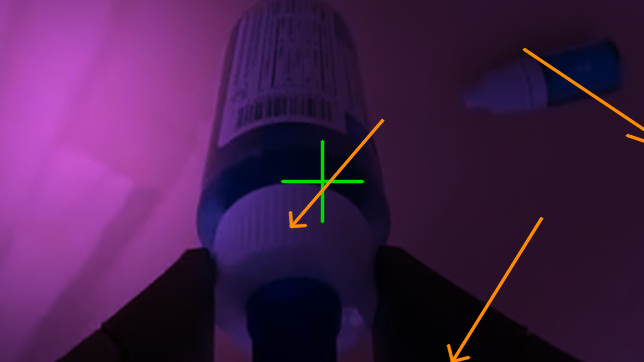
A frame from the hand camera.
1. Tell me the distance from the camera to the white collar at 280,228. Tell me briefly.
About 10.2 centimeters from the camera.
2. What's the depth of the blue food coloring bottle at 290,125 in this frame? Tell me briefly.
It's about 11.8 centimeters away.
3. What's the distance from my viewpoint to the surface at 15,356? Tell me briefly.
About 28.7 centimeters.
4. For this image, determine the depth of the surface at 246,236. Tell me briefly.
That's 10.3 centimeters.
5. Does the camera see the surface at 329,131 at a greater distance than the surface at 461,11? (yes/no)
No.
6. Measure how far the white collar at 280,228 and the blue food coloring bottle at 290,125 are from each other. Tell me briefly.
Approximately 2.3 centimeters.
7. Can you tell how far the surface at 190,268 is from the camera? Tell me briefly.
Roughly 9.4 centimeters from the viewpoint.
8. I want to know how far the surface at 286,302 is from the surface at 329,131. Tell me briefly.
Somewhere around 3.6 centimeters.
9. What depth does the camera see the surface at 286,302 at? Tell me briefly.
It's roughly 9.7 centimeters from the lens.
